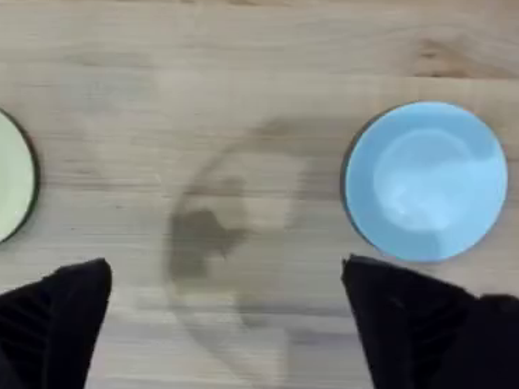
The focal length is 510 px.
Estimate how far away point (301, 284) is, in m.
0.387
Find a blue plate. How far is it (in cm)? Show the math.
Position in the image: (423, 192)
Opposite edges: (344, 181), (507, 181)
Apparent size = 507 − 344 = 163 px
Physical size ≈ 11.5 cm
Distance from the camera = focal length × physical size ÷ apparent size = 510 × 11.5 ÷ 163 = 36.0 cm
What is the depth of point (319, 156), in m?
0.375
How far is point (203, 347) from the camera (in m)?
0.395
